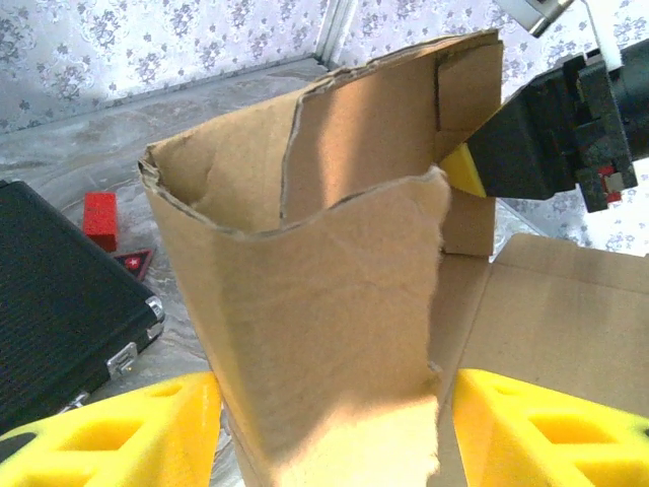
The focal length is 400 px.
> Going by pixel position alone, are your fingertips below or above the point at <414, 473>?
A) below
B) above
B) above
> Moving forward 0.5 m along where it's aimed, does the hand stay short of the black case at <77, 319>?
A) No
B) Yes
A) No
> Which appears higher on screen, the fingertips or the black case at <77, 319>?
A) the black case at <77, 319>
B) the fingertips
A) the black case at <77, 319>
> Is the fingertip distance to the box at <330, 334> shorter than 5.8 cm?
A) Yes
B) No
A) Yes
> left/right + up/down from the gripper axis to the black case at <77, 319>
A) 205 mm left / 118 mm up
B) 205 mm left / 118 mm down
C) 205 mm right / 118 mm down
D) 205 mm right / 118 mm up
B) 205 mm left / 118 mm down
